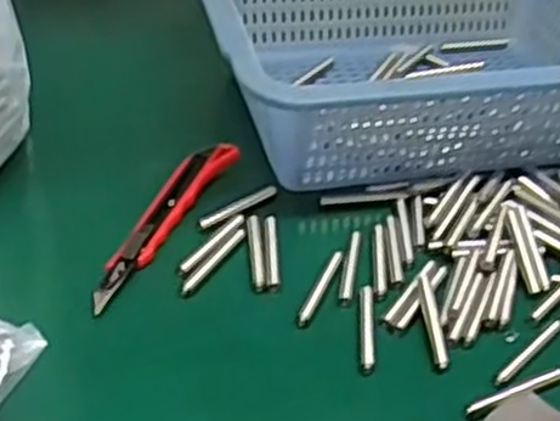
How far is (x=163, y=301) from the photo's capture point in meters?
0.490

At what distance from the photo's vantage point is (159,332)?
47.4 centimetres

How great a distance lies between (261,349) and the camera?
0.466m

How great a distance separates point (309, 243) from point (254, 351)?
85 millimetres

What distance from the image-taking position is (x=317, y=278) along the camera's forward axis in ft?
1.655

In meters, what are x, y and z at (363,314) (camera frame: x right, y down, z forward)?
(0.045, 0.056, 0.485)

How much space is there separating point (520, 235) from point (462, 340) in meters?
0.091

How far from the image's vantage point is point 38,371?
0.444 m

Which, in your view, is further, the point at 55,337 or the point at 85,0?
the point at 85,0

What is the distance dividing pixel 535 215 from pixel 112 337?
26.3cm

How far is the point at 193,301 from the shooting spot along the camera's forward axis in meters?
0.491

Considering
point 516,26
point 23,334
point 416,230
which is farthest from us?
point 516,26

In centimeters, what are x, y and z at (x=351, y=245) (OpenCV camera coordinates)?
(4.2, 2.0, 52.8)

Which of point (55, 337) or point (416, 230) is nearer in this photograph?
point (55, 337)

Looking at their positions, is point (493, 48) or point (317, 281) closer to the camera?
point (317, 281)

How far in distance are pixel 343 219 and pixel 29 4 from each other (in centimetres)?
51.4

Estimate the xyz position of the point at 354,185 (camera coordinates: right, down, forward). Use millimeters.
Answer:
(47, -16, 574)

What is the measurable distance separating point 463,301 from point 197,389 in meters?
0.153

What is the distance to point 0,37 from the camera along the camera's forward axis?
0.520m

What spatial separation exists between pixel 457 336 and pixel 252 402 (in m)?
0.116

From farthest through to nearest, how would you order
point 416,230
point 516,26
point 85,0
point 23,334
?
point 85,0
point 516,26
point 416,230
point 23,334

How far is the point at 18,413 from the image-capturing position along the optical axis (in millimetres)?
422

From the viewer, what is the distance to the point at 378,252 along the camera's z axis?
20.62 inches
